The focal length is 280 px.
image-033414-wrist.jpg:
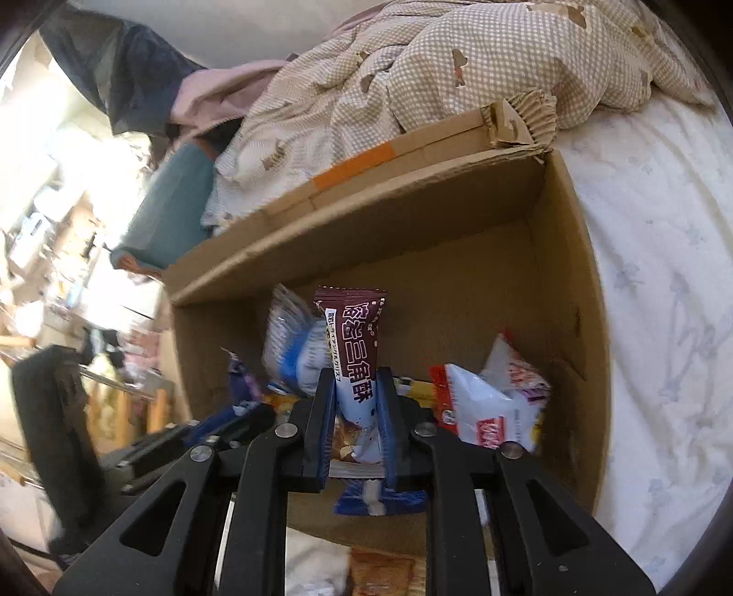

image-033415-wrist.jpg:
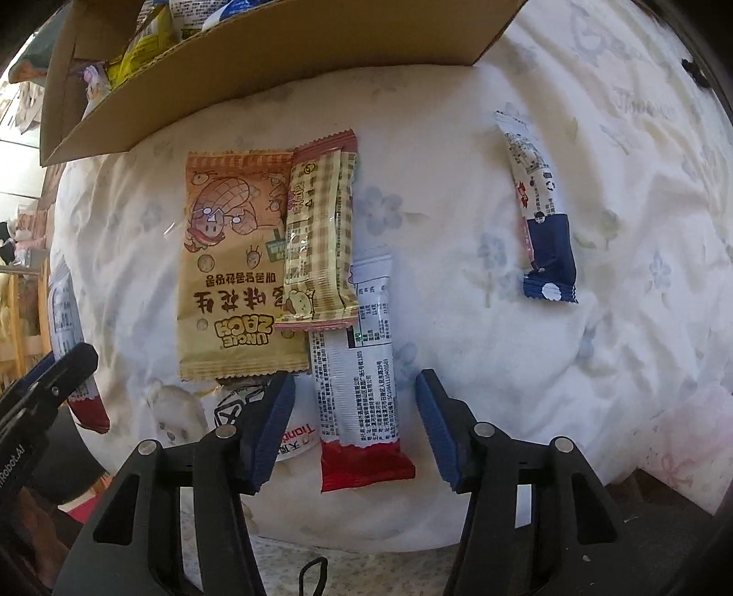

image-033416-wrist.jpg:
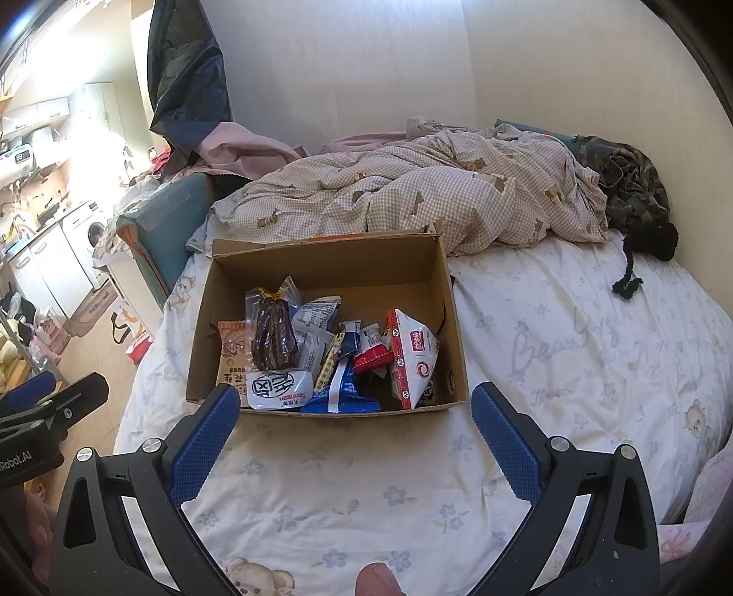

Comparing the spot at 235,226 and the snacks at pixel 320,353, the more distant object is the spot at 235,226.
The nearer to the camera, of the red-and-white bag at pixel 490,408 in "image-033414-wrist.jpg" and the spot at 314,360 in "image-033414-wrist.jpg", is the red-and-white bag at pixel 490,408 in "image-033414-wrist.jpg".
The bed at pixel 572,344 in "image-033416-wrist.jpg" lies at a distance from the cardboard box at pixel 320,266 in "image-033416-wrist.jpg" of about 36 centimeters.
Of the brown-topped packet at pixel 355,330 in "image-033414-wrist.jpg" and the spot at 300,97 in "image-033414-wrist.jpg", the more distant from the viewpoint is the spot at 300,97 in "image-033414-wrist.jpg".
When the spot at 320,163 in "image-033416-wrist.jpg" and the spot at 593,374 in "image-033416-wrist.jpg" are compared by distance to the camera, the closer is the spot at 593,374 in "image-033416-wrist.jpg".
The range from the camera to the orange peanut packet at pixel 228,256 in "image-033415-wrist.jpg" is 11 centimeters.
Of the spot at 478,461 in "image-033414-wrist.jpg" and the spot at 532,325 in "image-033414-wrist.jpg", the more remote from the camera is the spot at 532,325 in "image-033414-wrist.jpg".
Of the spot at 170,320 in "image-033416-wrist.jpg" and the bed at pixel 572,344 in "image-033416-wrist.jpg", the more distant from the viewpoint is the spot at 170,320 in "image-033416-wrist.jpg".
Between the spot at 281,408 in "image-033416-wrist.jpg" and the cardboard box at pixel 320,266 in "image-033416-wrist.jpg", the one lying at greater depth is the cardboard box at pixel 320,266 in "image-033416-wrist.jpg".
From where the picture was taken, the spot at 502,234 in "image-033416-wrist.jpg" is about 50 centimeters away.
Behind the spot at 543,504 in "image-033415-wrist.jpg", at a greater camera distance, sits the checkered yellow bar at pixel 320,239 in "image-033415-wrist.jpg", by 6 centimeters.
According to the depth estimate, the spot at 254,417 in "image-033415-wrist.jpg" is 8 centimeters from the camera.
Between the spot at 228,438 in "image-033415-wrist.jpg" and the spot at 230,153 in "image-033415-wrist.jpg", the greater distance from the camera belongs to the spot at 230,153 in "image-033415-wrist.jpg".
